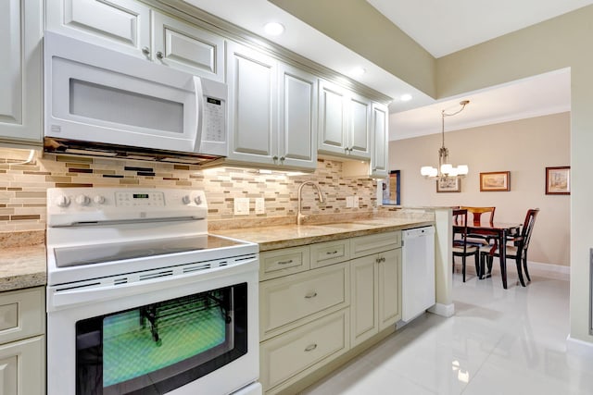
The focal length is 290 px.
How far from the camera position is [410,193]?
6137 mm

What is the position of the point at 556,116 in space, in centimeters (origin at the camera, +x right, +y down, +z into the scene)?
(399, -125, 445)

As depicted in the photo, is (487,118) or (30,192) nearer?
(30,192)

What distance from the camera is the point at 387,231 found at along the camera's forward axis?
7.38 ft

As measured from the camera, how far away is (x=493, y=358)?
2057mm

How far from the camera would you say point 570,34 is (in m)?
2.23

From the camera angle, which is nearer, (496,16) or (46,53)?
(46,53)

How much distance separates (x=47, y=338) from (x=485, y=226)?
15.1 feet

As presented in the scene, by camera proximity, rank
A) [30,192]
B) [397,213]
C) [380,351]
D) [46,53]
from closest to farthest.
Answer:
[46,53] < [30,192] < [380,351] < [397,213]

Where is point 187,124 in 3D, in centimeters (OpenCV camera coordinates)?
(-56, -37, 148)

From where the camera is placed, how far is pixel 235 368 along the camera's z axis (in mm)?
1354

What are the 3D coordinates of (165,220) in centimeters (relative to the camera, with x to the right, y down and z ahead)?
(-76, 13, 169)

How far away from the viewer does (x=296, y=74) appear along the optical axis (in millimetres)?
2072

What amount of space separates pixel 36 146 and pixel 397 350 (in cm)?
247

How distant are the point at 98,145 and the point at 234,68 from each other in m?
0.86

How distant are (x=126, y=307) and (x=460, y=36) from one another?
3210mm

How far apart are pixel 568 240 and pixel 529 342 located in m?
3.04

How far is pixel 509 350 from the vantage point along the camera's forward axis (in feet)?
7.11

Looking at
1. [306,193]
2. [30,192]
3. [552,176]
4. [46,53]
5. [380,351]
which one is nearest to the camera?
[46,53]

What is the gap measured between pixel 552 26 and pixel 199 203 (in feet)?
9.99

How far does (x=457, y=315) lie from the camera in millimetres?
2803

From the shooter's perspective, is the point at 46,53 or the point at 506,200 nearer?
the point at 46,53

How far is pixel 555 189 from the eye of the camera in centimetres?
441
